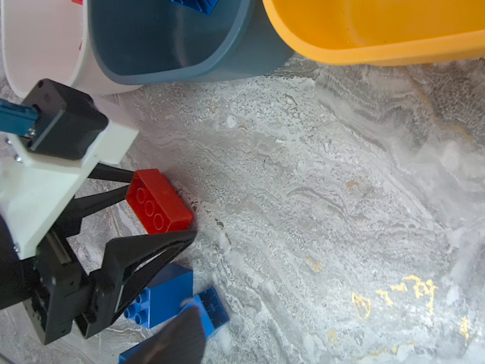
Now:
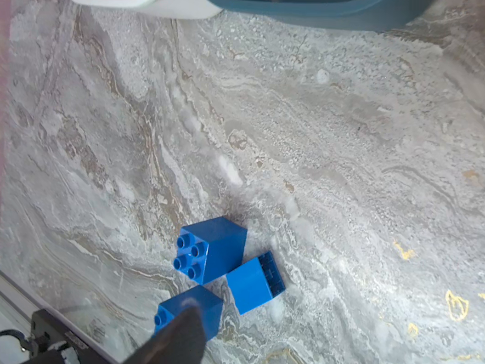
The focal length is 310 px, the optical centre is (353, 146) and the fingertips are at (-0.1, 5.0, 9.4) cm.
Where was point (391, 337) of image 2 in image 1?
[317, 347]
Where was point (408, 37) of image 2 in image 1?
[288, 76]
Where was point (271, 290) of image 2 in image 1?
[213, 322]
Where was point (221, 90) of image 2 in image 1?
[157, 148]
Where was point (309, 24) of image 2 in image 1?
[210, 80]
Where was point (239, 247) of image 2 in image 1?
[188, 288]
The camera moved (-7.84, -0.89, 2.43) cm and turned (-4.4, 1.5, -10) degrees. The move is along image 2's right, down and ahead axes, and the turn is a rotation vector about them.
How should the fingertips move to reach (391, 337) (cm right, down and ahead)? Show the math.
In image 1: (317, 347)
Lens distortion: small
Corrected for the turn = (317, 347) rotated by (4.4, -1.5, 10) degrees = (280, 306)
Disparity in x = 280 − 391 = -111 px
Pixels from centre = 280 − 353 = -73 px
Depth = (focal length × move right − pixels from centre × move ahead) ÷ disparity = (310 × (-7.84) − (-73) × 2.43) ÷ (-111) = (-2430.4 − (-177.39)) ÷ (-111) = -2253.01 ÷ (-111) = 20.3 cm
Right of the camera ≈ 2.5 cm
Down from the camera ≈ 11.7 cm
Offset = (right, down, depth) − fingertips = (2.5, 11.7, 20.3) − (-0.1, 5.0, 9.4) = (2.6, 6.7, 10.9) cm
Between the fingers? no
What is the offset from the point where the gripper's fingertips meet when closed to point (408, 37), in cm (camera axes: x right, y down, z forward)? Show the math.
In image 1: (288, 76)
Lens distortion: small
Corrected for the turn = (288, 76) rotated by (4.4, -1.5, 10) degrees = (294, 39)
Disparity in x = 294 − 408 = -114 px
Pixels from centre = 294 − 353 = -59 px
Depth = (focal length × move right − pixels from centre × move ahead) ÷ disparity = (310 × (-7.84) − (-59) × 2.43) ÷ (-114) = (-2430.4 − (-143.37)) ÷ (-114) = -2287.03 ÷ (-114) = 20.1 cm
Right of the camera ≈ 3.6 cm
Down from the camera ≈ -6.6 cm
Offset = (right, down, depth) − fingertips = (3.6, -6.6, 20.1) − (-0.1, 5.0, 9.4) = (3.7, -11.6, 10.7) cm
Between the fingers? no
